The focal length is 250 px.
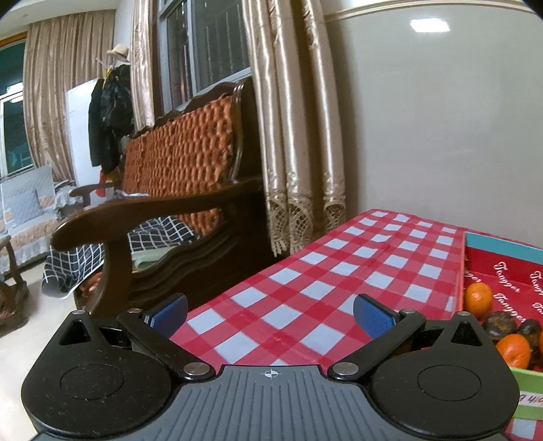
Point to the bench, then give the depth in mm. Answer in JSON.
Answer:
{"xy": [235, 232], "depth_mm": 744}

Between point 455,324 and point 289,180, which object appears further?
point 289,180

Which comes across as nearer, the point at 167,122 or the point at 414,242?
the point at 414,242

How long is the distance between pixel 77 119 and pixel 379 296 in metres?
3.167

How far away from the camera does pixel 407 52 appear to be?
0.409 metres

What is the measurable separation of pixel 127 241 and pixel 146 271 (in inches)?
4.70

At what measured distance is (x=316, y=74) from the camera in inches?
20.33

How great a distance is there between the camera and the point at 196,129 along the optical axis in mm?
855

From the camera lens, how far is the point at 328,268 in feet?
1.142

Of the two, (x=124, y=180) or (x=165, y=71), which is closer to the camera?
(x=165, y=71)

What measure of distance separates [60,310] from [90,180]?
5.560ft

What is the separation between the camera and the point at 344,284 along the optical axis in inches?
12.09

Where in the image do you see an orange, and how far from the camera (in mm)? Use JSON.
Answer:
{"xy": [479, 296], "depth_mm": 192}

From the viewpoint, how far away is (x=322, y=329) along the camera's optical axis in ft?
0.780

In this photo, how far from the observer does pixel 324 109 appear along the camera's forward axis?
543mm

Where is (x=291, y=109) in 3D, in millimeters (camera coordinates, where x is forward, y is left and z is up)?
(533, -46, 289)

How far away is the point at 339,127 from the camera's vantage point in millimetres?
562

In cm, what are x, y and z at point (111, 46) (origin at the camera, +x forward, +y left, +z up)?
(214.4, 211.8, 250.1)

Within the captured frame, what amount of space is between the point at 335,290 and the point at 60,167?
3220 millimetres
